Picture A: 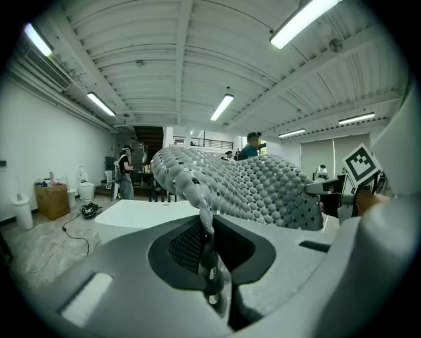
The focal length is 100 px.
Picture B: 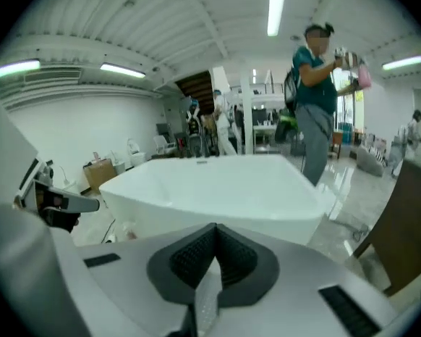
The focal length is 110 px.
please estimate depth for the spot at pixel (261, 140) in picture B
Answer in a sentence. Measured from the camera, the spot at pixel (261, 140) in picture B is 2.98 metres away.
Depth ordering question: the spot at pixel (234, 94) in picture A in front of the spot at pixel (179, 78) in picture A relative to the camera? nope
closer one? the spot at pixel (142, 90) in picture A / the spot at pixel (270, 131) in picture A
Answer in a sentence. Depth-wise, of the spot at pixel (142, 90) in picture A and the spot at pixel (270, 131) in picture A, the nearer is the spot at pixel (142, 90) in picture A.
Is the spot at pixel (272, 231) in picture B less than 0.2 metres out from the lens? nope
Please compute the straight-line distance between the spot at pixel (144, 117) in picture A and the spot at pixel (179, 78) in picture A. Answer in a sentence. The actual distance between the spot at pixel (144, 117) in picture A and the spot at pixel (179, 78) in picture A is close to 2.51 metres.
